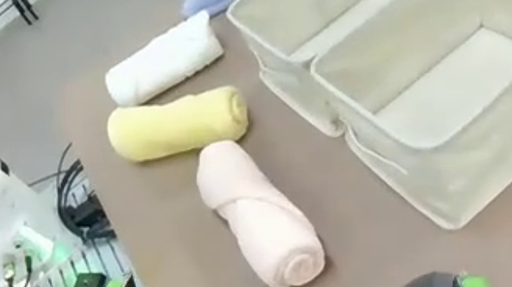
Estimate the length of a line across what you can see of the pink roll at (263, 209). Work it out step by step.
Actual span ~ 7.2 cm
Edges: (232, 232), (283, 196)
Apparent span = sqrt((283 - 232)**2 + (232 - 196)**2) = 62 px
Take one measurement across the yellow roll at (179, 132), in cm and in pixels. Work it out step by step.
Actual span ~ 7.4 cm
Edges: (173, 102), (183, 150)
Apparent span = sqrt((183 - 173)**2 + (150 - 102)**2) = 49 px
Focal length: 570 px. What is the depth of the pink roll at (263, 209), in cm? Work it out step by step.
Depth = focal length * actual span / apparent span = 570 * 7.2 / 62 = 66.2 cm
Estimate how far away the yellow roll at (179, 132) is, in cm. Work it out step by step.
Depth = focal length * actual span / apparent span = 570 * 7.4 / 49 = 86.1 cm
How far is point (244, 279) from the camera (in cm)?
67.9
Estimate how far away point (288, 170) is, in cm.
76.5
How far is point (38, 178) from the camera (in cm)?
258.3
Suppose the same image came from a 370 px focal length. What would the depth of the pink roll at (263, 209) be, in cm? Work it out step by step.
Depth = focal length * actual span / apparent span = 370 * 7.2 / 62 = 43.0 cm
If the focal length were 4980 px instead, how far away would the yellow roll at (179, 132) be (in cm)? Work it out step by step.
Depth = focal length * actual span / apparent span = 4980 * 7.4 / 49 = 752.1 cm
